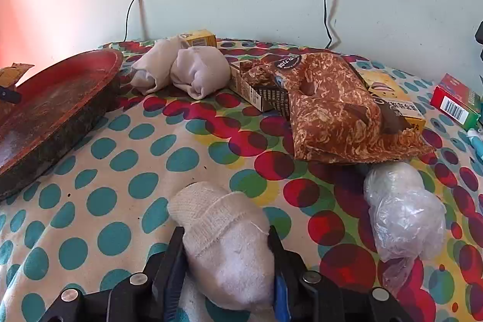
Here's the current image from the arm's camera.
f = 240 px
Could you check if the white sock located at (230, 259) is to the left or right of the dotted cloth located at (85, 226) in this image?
right

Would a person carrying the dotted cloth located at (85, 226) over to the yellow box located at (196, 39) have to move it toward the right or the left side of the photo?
right

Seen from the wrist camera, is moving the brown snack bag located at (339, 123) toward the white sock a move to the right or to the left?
left

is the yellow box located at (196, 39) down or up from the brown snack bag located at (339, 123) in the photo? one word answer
up

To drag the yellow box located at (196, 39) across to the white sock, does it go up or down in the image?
down

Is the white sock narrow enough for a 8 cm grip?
Yes.

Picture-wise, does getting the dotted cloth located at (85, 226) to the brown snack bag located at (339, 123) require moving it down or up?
up

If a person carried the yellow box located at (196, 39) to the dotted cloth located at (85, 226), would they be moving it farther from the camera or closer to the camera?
closer

